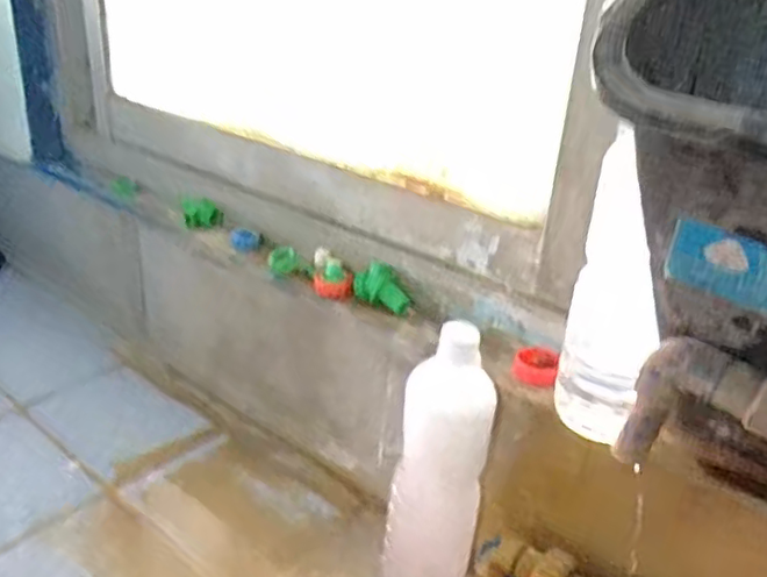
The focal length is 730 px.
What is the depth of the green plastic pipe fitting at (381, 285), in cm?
71.2
